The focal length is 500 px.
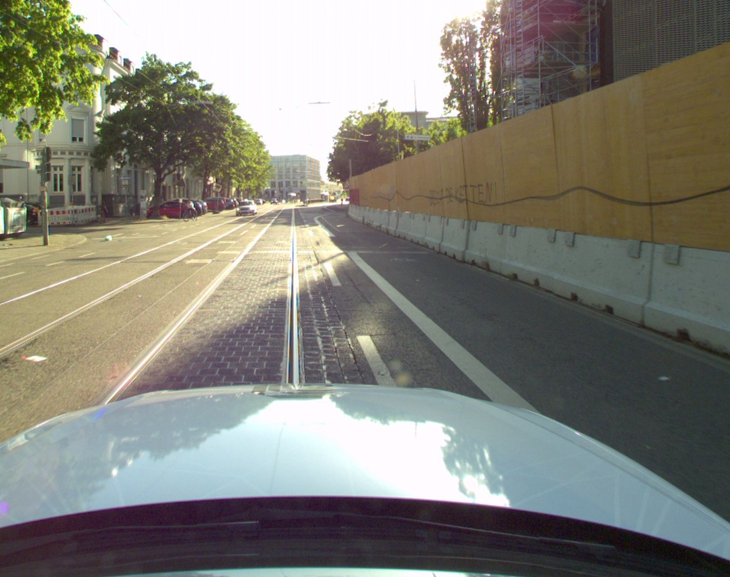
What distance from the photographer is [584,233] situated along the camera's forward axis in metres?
7.85

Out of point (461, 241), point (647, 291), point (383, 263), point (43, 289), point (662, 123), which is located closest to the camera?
point (662, 123)

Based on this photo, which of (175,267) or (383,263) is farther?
(383,263)

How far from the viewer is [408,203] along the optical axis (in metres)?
19.0

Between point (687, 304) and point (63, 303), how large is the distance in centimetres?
782

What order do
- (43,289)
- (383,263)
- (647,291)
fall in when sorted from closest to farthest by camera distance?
(647,291) → (43,289) → (383,263)

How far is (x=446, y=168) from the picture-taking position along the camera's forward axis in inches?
533

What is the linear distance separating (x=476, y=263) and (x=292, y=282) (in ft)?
15.4

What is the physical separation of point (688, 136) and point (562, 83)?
88.5ft

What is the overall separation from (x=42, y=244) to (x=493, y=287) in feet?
51.1

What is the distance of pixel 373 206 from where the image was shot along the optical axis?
26899mm

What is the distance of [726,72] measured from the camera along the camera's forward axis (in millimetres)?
5117

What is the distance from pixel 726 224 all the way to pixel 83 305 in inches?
308

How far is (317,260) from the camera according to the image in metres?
12.2

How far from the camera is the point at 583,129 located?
7.46 meters

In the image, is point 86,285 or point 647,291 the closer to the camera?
point 647,291

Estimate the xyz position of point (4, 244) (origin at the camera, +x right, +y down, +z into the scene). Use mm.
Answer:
(-12478, -1368, 15426)

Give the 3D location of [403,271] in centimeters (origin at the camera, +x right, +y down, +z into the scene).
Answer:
(71, -38, 1044)

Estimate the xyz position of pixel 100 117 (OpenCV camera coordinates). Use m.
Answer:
(-20.56, -12.87, 34.20)

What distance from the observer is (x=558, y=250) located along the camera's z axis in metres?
8.62

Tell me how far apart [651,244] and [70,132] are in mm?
37042

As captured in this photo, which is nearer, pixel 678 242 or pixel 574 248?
pixel 678 242

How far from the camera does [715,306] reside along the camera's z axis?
575 cm
